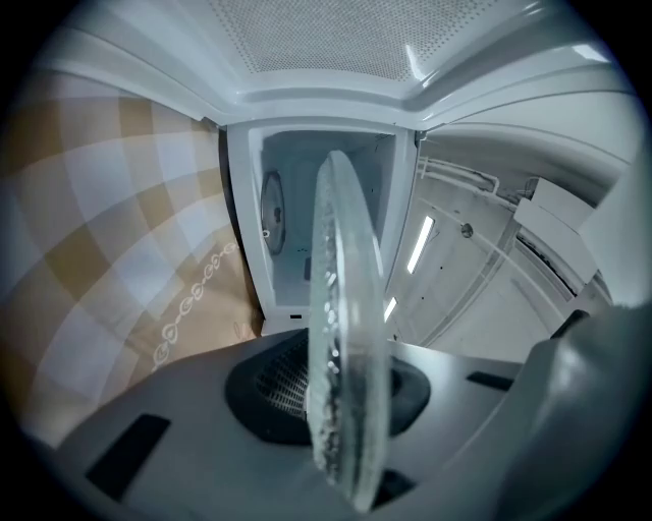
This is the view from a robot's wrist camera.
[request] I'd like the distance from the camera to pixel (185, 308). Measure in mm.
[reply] Maybe 111 mm.
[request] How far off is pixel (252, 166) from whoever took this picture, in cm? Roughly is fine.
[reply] It's about 16 cm away.
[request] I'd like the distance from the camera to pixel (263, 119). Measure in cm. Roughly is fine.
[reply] 13 cm.
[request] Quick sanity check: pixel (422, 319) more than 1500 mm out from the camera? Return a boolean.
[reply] True
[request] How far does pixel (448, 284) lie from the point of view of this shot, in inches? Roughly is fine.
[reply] Approximately 104 in.
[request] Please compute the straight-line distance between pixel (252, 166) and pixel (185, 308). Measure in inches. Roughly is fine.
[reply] ~7 in
